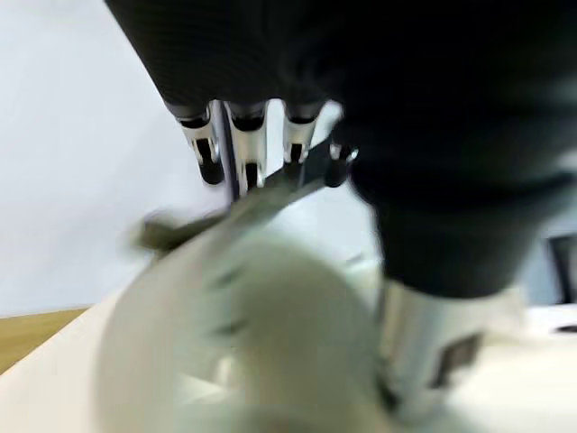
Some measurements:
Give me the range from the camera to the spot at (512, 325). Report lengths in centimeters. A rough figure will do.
Around 9 centimeters.
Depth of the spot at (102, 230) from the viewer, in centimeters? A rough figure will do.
That's 16 centimeters.
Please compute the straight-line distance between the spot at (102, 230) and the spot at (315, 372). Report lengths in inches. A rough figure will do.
About 6 inches.
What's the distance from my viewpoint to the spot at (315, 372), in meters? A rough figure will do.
The camera is 0.12 meters from the spot at (315, 372).
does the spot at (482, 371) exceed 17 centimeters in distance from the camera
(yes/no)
no
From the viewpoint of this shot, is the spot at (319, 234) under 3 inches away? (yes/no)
no
